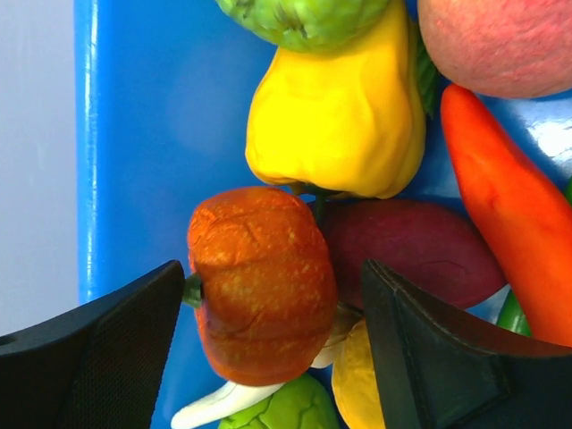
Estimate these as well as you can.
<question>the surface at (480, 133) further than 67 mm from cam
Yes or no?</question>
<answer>yes</answer>
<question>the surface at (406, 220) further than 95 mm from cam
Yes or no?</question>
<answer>yes</answer>
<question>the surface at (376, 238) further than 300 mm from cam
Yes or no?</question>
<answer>no</answer>
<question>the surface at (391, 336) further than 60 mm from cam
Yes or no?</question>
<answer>yes</answer>
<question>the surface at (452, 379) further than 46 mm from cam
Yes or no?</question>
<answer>yes</answer>
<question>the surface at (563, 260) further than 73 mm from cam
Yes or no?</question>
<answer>yes</answer>
